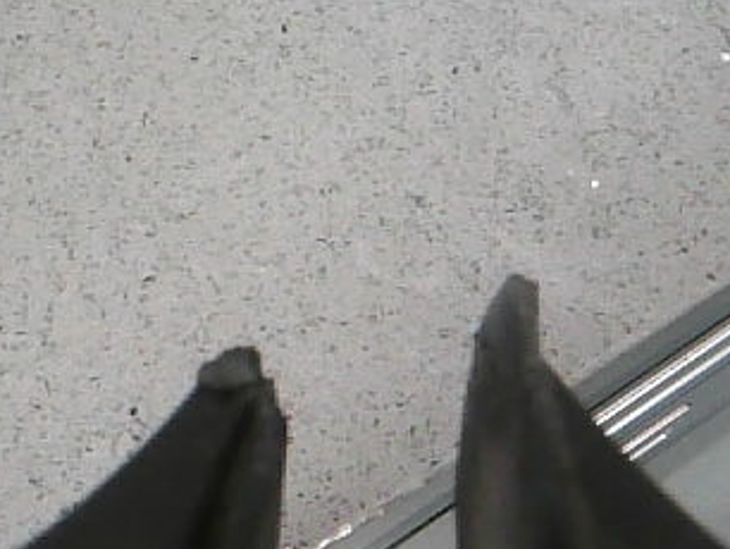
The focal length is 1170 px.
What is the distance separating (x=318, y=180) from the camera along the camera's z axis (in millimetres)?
385

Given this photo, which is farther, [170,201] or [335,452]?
[170,201]

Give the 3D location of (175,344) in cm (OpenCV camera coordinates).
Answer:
(-5.8, 2.1, 36.2)

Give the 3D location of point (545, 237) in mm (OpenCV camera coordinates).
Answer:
(58, -12, 377)

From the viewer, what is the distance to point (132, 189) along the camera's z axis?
38.2 centimetres

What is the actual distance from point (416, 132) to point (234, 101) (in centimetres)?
6.3

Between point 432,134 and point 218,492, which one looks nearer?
point 218,492

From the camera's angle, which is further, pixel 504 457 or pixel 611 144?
pixel 611 144

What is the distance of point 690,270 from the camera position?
14.69 inches

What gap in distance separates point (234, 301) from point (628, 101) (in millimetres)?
151

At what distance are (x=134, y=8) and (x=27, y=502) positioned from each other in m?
0.172

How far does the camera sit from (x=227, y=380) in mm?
112

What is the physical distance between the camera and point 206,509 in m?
0.090

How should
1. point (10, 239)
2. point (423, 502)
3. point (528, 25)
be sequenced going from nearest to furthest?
point (423, 502) → point (10, 239) → point (528, 25)

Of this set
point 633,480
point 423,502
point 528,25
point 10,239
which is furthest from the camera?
point 528,25

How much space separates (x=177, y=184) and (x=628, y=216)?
14.8cm

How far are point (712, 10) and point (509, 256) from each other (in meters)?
0.125

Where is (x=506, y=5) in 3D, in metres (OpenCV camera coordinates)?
(0.051, -0.096, 0.412)

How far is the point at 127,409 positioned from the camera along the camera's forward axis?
35.4cm

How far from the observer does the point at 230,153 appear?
0.388m

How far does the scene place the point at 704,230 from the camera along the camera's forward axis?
379 mm

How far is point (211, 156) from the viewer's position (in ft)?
1.270

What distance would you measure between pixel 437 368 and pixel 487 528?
0.805ft
